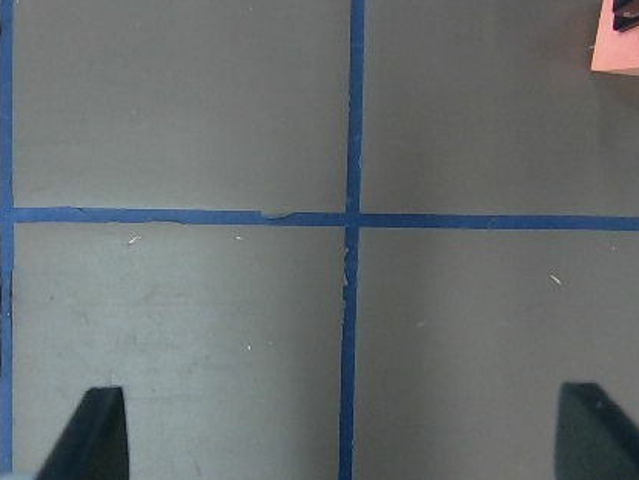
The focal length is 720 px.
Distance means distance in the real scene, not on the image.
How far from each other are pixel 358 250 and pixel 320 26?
0.157 m

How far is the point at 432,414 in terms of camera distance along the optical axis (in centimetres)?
52.3

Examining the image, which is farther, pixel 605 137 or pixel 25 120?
pixel 605 137

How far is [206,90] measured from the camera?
0.492 meters

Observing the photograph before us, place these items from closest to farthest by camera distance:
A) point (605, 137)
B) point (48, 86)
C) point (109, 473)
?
point (109, 473) < point (48, 86) < point (605, 137)

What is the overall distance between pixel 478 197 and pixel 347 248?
0.099 m

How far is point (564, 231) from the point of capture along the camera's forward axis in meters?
0.521

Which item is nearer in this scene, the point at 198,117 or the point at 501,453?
the point at 198,117

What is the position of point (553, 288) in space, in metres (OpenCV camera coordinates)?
(0.168, 0.035, 0.524)

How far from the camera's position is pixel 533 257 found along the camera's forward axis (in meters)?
0.521

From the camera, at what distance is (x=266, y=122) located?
0.497 m

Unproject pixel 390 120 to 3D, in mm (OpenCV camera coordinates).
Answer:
(50, -83, 504)

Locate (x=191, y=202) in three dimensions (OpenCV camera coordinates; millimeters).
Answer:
(-89, -26, 497)

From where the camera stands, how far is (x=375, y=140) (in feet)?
1.655

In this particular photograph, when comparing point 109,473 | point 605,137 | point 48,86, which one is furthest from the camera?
point 605,137

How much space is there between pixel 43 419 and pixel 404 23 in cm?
37.4

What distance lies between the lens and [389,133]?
19.88 inches

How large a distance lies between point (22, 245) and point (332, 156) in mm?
224

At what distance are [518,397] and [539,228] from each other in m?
0.123

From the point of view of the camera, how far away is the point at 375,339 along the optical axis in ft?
1.690

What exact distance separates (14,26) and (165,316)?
0.730 feet

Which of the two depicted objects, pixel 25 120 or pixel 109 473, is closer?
pixel 109 473

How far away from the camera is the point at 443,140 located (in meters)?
0.509
